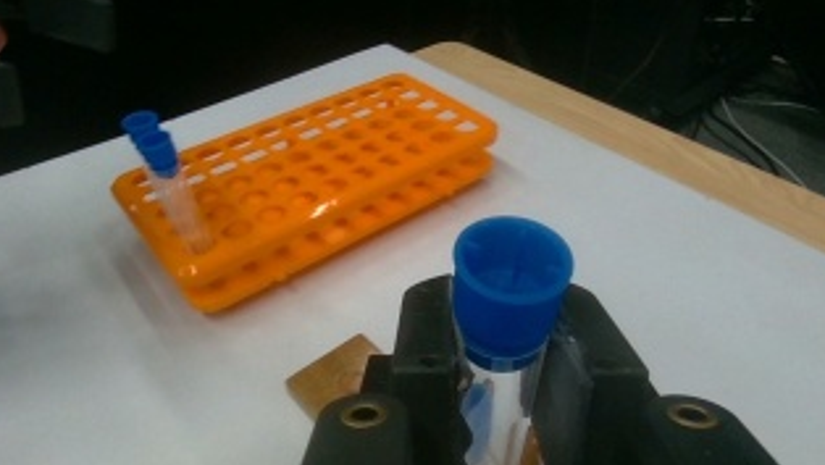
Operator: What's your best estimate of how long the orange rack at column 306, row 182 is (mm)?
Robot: 239 mm
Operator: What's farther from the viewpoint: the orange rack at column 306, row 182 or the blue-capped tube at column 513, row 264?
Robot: the orange rack
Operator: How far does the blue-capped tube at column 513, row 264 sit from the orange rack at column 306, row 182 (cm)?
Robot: 31.6 cm
